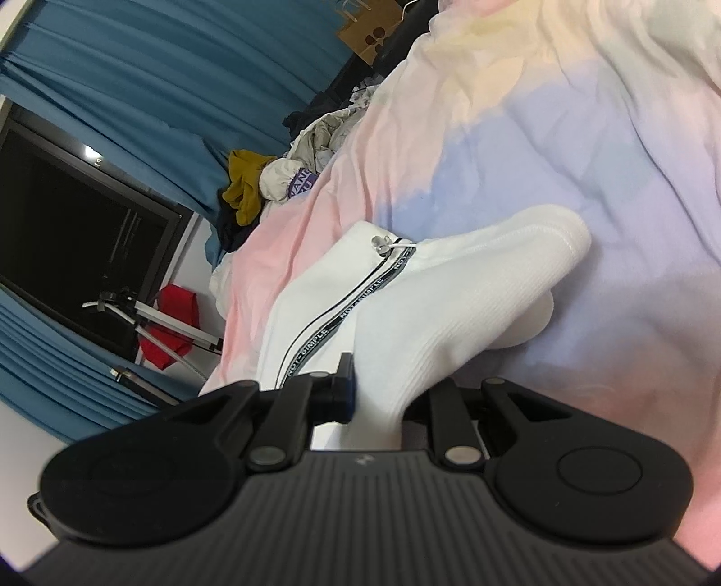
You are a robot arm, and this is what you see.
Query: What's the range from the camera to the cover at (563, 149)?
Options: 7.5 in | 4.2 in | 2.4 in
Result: 7.5 in
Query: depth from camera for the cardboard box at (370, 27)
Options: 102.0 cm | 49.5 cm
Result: 102.0 cm
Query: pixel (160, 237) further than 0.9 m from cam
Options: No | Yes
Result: Yes
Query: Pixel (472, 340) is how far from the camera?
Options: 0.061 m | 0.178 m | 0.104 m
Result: 0.104 m
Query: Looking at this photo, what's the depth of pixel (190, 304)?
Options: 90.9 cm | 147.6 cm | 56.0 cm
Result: 147.6 cm
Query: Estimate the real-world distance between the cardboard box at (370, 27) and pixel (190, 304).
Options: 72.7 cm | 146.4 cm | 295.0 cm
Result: 146.4 cm
